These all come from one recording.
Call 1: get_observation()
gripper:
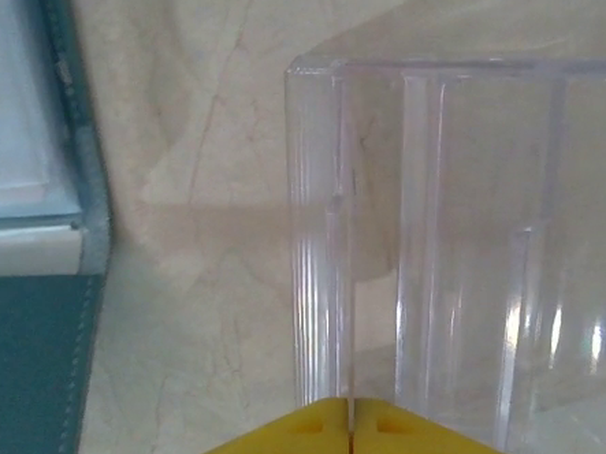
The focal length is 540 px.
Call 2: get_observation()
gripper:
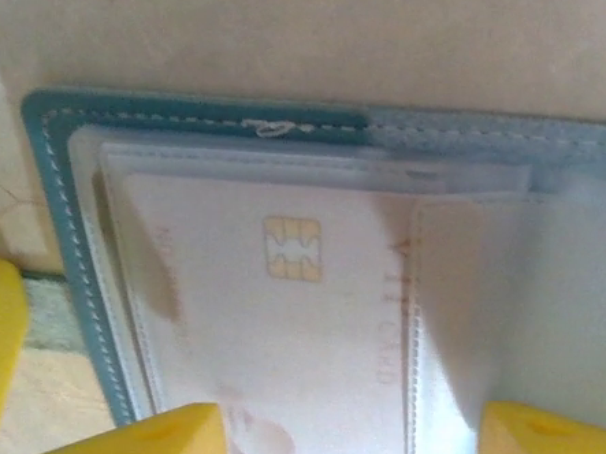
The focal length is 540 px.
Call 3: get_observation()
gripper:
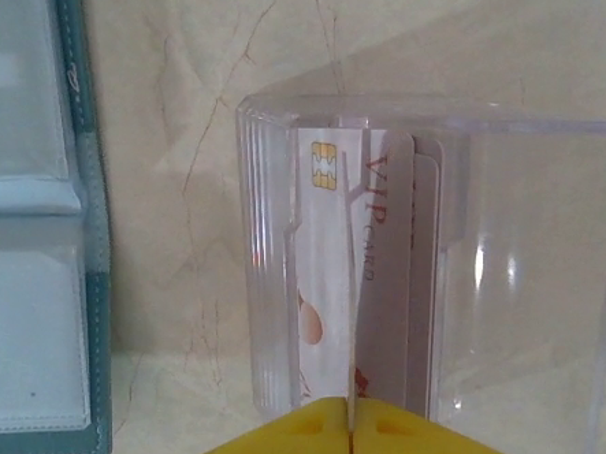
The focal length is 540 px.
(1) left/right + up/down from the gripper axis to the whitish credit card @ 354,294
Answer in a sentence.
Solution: The end effector points straight at the whitish credit card @ 354,294 after shifting 0.1 cm right and 0.9 cm up.
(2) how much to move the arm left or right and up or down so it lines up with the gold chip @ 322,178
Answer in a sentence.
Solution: You point straight at the gold chip @ 322,178 after moving 0.6 cm left and 3.3 cm up.
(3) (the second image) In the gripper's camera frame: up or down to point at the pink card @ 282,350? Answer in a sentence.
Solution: Judging by the wrist camera, the tool tip reaches alignment with the pink card @ 282,350 by moving up.
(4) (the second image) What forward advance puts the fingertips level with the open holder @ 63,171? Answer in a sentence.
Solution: Along the gripper's pointing direction, the open holder @ 63,171 lies ahead of the fingertips by 1.9 cm.
